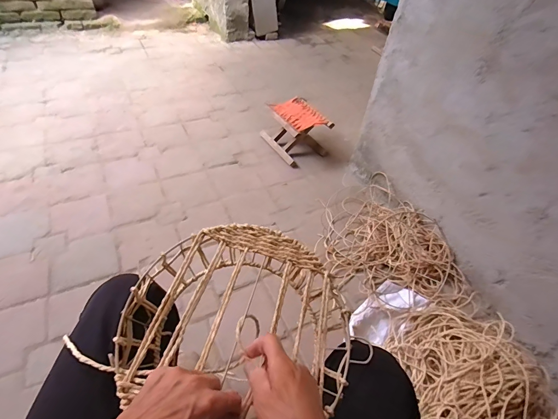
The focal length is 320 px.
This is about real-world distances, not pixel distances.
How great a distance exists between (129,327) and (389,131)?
1.144 meters

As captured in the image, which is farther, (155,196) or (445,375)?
(155,196)

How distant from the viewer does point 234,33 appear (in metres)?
2.590

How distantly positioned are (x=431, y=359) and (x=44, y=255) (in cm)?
126.8

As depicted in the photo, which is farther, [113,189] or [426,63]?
[113,189]

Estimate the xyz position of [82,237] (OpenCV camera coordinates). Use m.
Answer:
(-0.693, 0.099, 1.139)

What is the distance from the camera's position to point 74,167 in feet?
4.551

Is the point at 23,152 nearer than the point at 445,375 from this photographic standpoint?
No

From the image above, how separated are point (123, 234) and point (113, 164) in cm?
43.5

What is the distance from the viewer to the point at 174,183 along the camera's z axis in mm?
1380

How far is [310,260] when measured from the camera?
0.452 m

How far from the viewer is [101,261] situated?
1.070m

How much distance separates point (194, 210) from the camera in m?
1.263

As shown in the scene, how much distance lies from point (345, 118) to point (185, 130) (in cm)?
90.4

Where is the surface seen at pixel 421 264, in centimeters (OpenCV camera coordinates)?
(51.2, 19.5, 115.2)

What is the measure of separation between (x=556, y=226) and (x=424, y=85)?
0.560 metres

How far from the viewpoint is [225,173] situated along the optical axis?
1464 millimetres

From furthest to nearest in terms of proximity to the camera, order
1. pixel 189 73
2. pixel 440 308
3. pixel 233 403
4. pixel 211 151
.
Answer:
1. pixel 189 73
2. pixel 211 151
3. pixel 440 308
4. pixel 233 403

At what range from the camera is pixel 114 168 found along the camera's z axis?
1424 mm

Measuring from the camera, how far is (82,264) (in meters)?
1.060

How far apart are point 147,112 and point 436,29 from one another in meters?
1.448

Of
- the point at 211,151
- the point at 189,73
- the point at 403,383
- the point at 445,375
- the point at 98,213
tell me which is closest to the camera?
the point at 403,383

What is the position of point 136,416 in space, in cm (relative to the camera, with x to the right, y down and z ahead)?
(-12.8, 18.6, 29.0)
